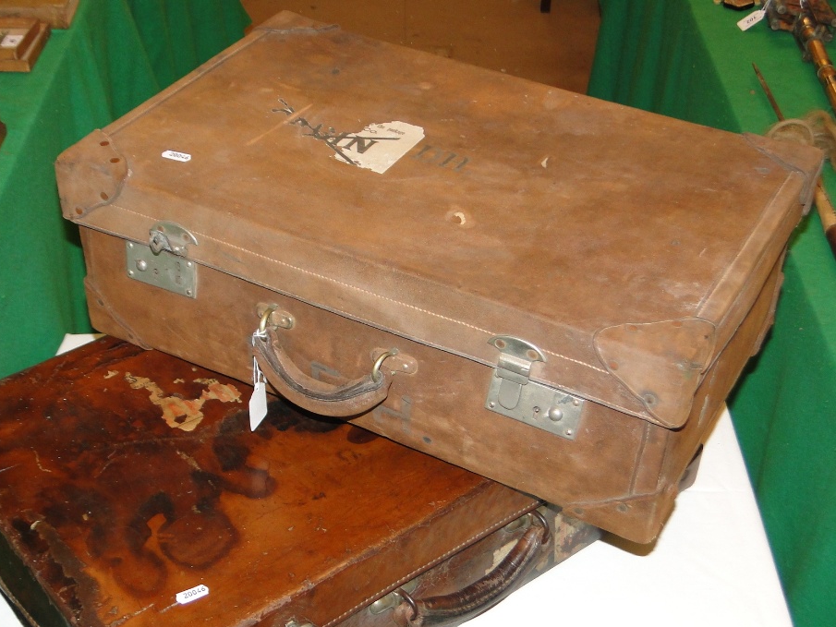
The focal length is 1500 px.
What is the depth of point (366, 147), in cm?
133.3
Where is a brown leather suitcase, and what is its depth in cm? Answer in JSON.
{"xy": [445, 257], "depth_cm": 121.1}
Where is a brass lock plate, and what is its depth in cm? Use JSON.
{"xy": [536, 405], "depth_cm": 119.1}
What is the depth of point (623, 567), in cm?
131.7
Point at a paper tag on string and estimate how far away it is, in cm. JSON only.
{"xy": [258, 397], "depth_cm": 127.4}
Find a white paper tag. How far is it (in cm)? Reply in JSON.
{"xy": [379, 145], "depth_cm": 133.5}
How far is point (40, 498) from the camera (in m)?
1.215
